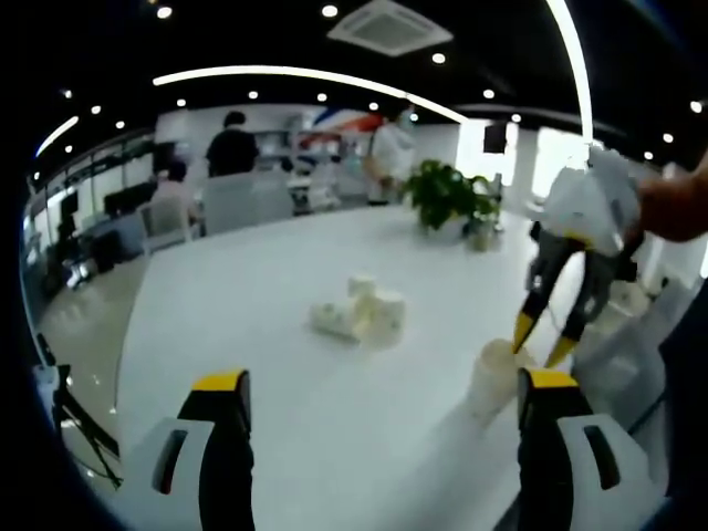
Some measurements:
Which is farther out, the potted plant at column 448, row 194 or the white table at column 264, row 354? the potted plant
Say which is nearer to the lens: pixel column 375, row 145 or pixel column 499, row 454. pixel column 499, row 454
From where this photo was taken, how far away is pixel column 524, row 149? 4.02 m
